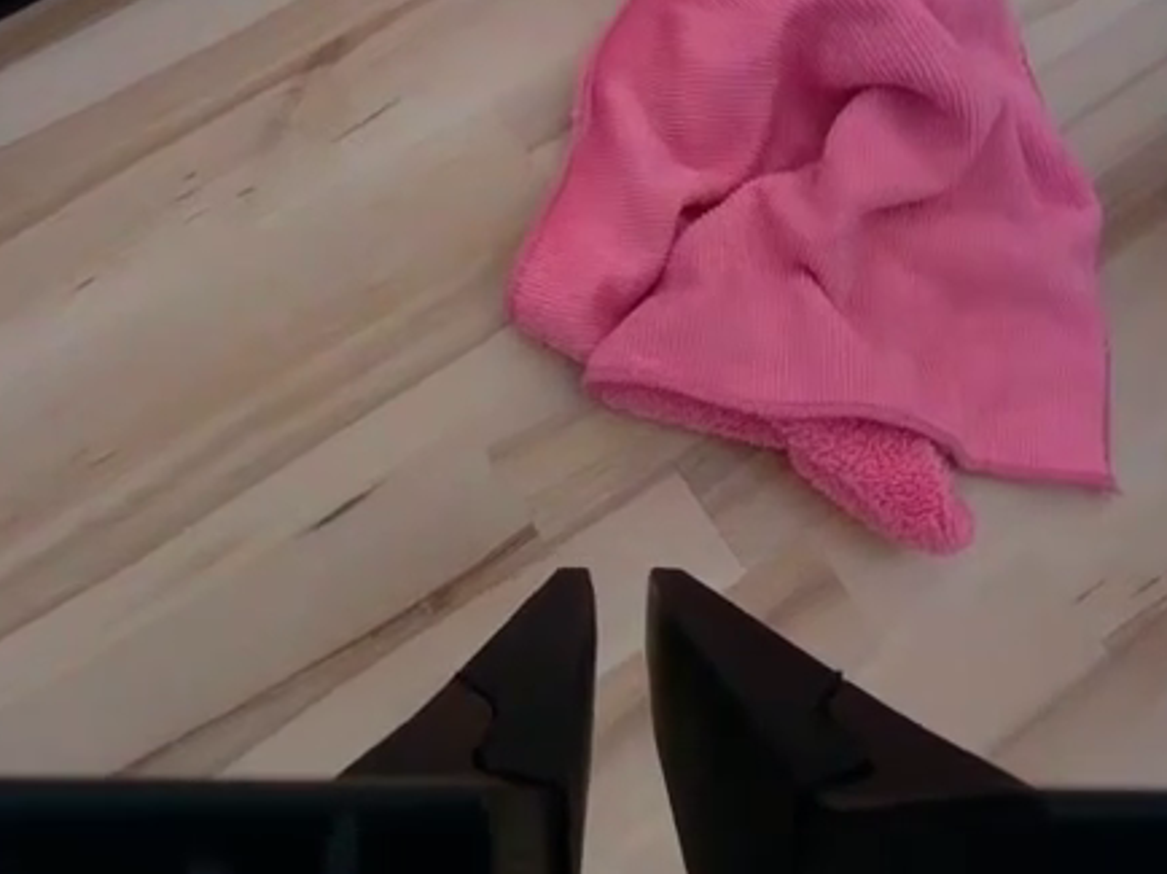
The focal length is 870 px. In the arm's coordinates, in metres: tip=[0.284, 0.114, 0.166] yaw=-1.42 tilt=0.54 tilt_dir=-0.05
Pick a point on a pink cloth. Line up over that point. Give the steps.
Pink cloth: at (808, 267)
Where the gripper would land: (513, 624)
Offset right in the picture ≈ 0.090 m
Offset up in the picture ≈ 0.111 m
Picture right, in the arm's axes = (cos(yaw), sin(yaw)) = (cos(-1.42), sin(-1.42)) = (0.150, -0.989)
Picture up, in the arm's axes = (-sin(yaw), cos(yaw)) = (0.989, 0.150)
Move = offset right × picture right + offset up × picture up = 0.090 × (0.150, -0.989) + 0.111 × (0.989, 0.150) = (0.123, -0.072) m
Target = tip + move = (0.284, 0.114) + (0.123, -0.072) = (0.407, 0.042) m
Length of the move = √(0.123² + (-0.072)²) = 0.143 m
Lined up before moving (within 0.02 m)? 0.143 ≥ 0.02, so no
